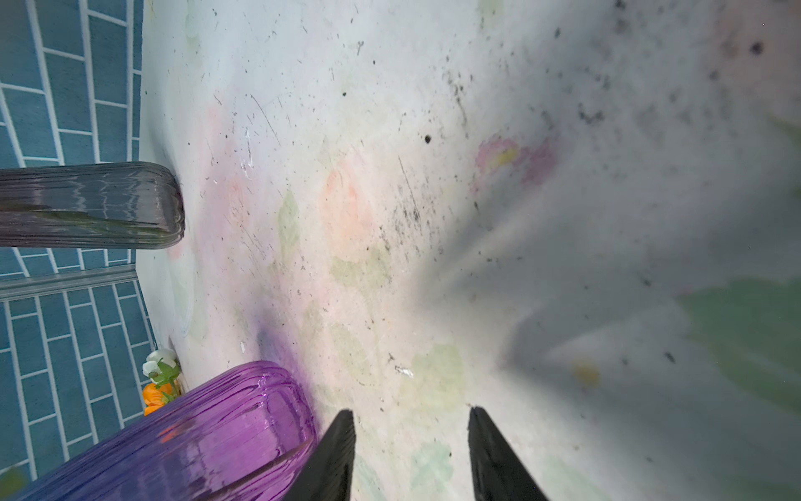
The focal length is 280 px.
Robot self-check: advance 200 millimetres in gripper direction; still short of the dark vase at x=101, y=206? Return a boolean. true
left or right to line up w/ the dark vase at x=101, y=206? left
